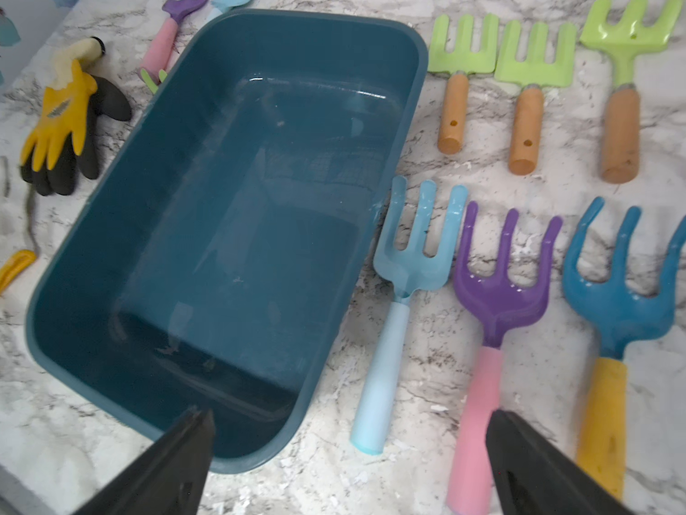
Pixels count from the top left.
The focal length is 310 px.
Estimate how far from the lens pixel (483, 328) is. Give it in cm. Approx. 24.4 centimetres.
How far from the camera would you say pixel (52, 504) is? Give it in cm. Approx. 25.9 centimetres.
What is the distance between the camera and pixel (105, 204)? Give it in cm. Approx. 27.0 centimetres.
